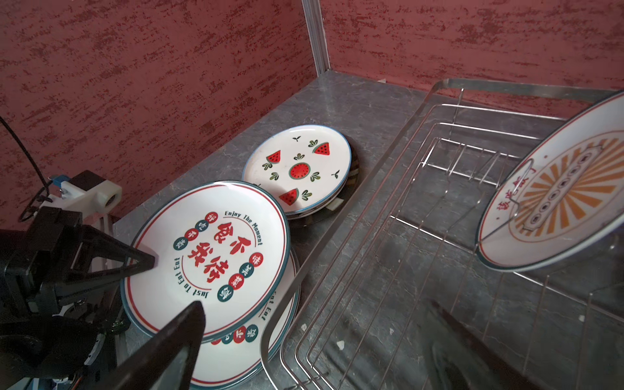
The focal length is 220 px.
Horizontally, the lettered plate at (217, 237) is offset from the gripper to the left.
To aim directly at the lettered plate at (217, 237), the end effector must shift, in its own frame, down.
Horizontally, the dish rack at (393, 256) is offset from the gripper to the right.
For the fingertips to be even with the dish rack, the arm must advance 16.6 centimeters.
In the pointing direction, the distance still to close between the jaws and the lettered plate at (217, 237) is 18.7 centimeters.
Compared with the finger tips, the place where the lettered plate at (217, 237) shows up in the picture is higher.
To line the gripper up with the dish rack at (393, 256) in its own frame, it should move 11.9 centimeters right and 12.4 centimeters down.
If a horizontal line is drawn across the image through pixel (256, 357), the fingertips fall above it.
